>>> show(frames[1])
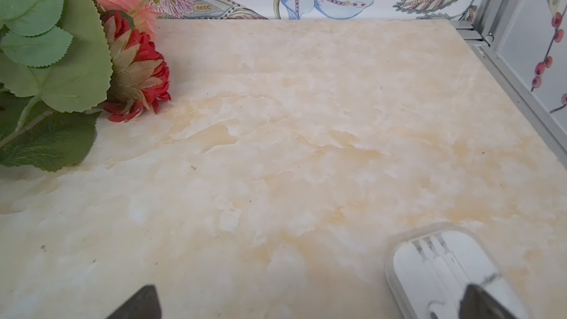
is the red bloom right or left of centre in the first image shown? left
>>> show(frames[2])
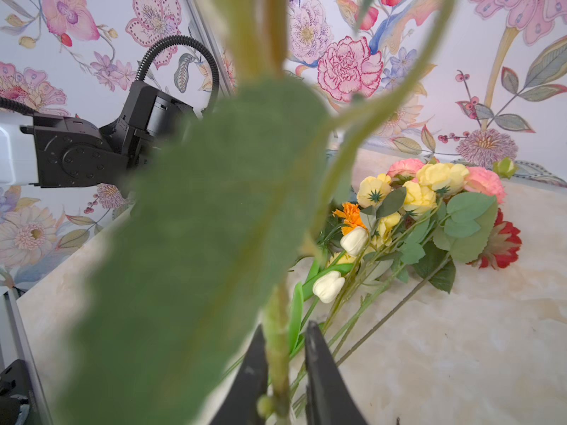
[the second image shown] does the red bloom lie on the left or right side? right
